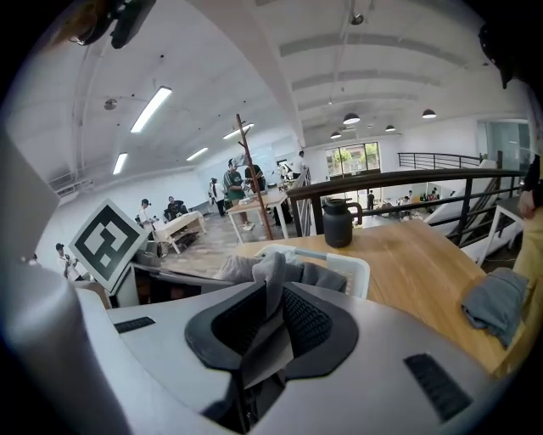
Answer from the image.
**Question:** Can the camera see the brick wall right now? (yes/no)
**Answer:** no

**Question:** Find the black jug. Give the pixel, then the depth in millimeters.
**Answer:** (x=338, y=223), 504 millimeters

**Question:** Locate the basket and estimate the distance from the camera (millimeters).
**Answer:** (x=356, y=264), 204 millimeters

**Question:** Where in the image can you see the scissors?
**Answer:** not in frame

